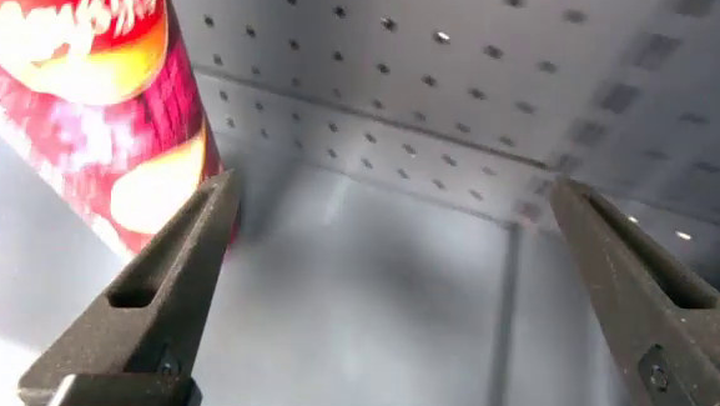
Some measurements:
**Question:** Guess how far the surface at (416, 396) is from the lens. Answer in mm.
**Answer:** Depth: 200 millimeters.

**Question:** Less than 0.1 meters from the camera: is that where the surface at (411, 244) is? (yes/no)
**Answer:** no

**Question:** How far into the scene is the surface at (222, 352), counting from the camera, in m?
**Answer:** About 0.209 meters from the camera.

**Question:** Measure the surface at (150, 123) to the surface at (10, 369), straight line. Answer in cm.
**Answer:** roughly 15.0 centimeters

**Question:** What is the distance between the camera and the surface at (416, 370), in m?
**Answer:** Somewhere near 0.207 meters.

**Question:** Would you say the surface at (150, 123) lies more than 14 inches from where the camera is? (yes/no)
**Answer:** no

